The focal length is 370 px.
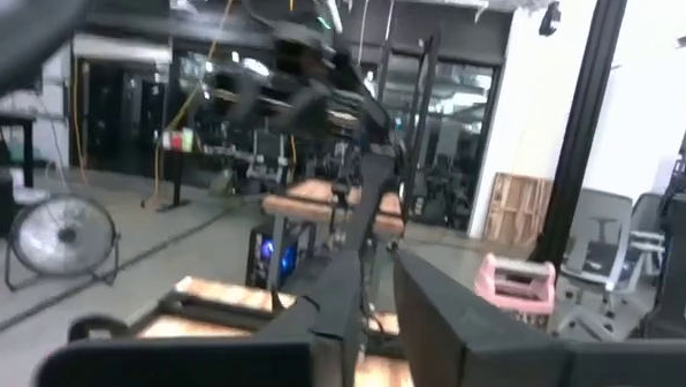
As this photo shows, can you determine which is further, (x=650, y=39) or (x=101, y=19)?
(x=101, y=19)

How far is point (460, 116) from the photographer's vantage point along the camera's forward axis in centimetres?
496.7

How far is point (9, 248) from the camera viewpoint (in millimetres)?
2549

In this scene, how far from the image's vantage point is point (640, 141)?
3699 mm

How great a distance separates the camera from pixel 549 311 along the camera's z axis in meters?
0.58

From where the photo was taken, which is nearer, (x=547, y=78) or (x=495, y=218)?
(x=547, y=78)

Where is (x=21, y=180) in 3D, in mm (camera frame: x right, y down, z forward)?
(-3332, -136, 3848)

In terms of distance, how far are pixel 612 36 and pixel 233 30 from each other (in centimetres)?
504.8

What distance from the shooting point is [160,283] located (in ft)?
8.97

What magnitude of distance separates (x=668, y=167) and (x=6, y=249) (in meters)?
5.99

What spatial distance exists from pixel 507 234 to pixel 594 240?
2324 mm

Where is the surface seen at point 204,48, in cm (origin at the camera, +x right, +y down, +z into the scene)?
(-181.6, -188.9, 492.4)

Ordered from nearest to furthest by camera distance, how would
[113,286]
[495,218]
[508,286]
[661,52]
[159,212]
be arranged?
[508,286] < [113,286] < [661,52] < [159,212] < [495,218]

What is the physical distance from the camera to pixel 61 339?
1.96 meters

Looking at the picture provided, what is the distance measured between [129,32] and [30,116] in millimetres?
1885

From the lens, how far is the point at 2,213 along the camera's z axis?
9.793ft

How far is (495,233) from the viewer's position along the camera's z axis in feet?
16.80

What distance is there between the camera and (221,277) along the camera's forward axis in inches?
117.58

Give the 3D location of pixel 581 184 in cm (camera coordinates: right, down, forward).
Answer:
(41.9, -1.5, 64.7)

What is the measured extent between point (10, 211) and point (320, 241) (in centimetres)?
258.0

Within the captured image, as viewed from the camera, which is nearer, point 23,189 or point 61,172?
point 23,189

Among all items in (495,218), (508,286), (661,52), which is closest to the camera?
(508,286)

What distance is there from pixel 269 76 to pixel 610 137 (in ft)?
14.29
